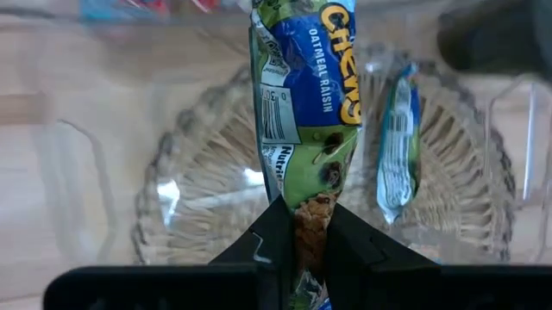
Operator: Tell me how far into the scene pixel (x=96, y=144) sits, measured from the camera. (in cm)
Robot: The depth is 22.4cm.
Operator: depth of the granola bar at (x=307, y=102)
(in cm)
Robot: Roughly 8.4cm from the viewpoint.
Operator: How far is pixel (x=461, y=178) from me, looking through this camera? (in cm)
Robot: Looks like 27.4cm.
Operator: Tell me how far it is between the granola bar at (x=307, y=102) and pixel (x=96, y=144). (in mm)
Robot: Roughly 210mm in a straight line.
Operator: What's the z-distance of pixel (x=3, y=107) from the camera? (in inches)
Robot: It's roughly 8.3in from the lens.
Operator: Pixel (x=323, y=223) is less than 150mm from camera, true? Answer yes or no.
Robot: yes
